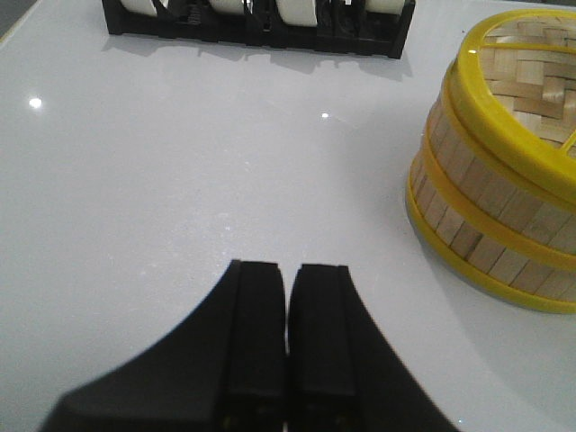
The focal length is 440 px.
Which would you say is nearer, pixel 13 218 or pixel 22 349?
pixel 22 349

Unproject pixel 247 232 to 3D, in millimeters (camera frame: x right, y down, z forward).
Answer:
(-37, 32, 389)

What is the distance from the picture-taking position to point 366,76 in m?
0.582

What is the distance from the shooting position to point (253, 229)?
1.287 ft

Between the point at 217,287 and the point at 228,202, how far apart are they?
0.312 meters

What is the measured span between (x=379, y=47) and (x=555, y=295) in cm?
39.3

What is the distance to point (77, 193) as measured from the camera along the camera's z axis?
0.402 meters

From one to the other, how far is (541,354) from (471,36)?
0.818 feet

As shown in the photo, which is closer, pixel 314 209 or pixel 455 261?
pixel 455 261

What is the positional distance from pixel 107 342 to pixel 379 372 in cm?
28.3

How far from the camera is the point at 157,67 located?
0.554 metres

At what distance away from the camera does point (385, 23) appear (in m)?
0.614

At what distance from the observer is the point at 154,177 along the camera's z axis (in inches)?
16.63

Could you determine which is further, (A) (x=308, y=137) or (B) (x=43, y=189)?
(A) (x=308, y=137)

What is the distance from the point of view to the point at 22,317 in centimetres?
32.0

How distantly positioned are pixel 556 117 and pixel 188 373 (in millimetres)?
296

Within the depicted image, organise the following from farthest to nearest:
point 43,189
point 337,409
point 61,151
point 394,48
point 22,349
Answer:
1. point 394,48
2. point 61,151
3. point 43,189
4. point 22,349
5. point 337,409

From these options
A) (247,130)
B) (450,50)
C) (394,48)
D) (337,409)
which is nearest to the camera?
(337,409)

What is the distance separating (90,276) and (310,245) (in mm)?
179

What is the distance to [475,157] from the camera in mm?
313

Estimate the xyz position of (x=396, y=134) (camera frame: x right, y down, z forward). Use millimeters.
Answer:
(123, -70, 504)

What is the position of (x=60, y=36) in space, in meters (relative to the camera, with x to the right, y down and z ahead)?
(-0.300, -0.210, 0.586)

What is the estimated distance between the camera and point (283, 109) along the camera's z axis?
518 millimetres
